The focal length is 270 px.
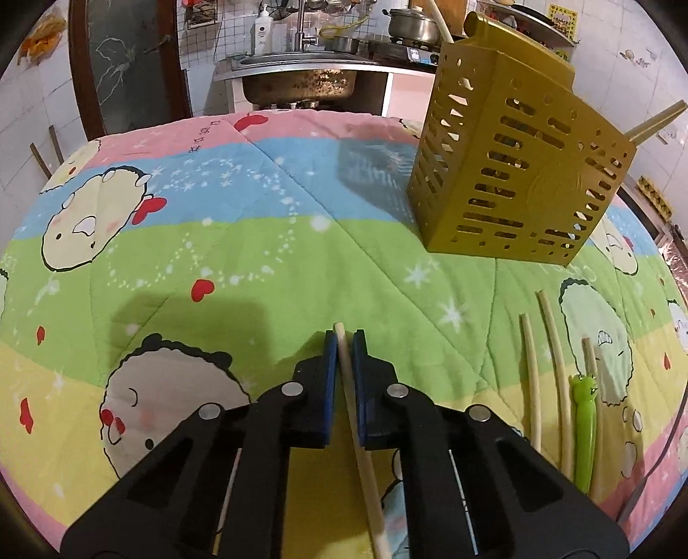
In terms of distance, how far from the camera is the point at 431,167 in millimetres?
158

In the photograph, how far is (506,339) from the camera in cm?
12.9

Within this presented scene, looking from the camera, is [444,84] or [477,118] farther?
[444,84]

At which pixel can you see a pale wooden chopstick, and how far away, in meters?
(363,464), 0.090 meters

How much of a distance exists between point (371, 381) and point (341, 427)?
0.033 m

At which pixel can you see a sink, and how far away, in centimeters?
(297, 82), 74.1 centimeters

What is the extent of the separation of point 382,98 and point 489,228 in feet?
3.155

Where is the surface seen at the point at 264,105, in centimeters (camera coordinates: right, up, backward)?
(-29.5, 62.5, -81.1)

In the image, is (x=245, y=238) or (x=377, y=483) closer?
(x=377, y=483)

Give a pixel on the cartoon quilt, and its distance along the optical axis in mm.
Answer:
(258, 258), 146 mm

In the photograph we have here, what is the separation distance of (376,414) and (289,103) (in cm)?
104.5

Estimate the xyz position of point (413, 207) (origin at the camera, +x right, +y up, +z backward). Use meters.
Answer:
(0.051, 0.049, -0.187)

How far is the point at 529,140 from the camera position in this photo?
101 mm

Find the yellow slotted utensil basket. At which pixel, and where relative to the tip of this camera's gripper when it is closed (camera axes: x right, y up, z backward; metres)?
[512, 172], offset (0.093, 0.091, 0.012)

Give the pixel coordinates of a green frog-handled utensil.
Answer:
(585, 421)

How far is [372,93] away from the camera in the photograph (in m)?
0.880

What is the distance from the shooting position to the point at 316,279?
0.142 meters

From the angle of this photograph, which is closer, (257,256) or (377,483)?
(377,483)

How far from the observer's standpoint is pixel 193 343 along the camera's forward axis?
11.4 centimetres

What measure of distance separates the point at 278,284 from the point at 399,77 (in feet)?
3.496

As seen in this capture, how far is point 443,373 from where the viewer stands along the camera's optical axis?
0.116 metres

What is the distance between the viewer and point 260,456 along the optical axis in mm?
51
